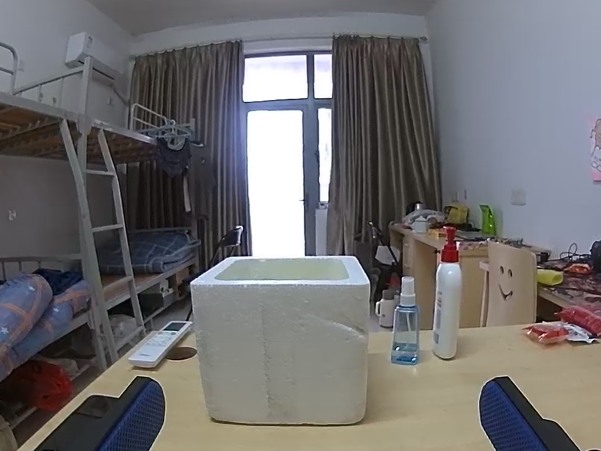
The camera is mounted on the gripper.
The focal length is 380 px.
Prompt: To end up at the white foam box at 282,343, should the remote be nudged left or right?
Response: right

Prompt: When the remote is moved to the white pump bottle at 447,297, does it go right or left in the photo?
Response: right

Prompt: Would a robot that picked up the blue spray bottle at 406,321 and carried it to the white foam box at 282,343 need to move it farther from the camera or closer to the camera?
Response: closer

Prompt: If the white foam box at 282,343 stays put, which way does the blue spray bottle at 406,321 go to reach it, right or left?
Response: left

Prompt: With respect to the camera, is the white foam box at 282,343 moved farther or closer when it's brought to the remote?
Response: farther

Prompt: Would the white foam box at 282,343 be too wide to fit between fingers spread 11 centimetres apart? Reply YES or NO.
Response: YES

